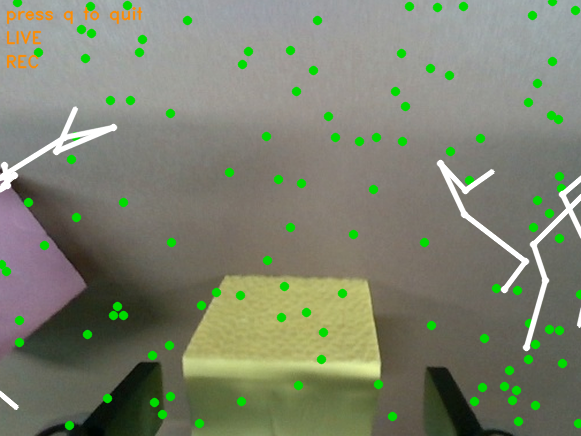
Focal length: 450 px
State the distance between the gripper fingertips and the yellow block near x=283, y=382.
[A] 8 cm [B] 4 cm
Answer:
B
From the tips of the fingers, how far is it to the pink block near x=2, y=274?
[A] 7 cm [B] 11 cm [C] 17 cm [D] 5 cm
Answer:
B
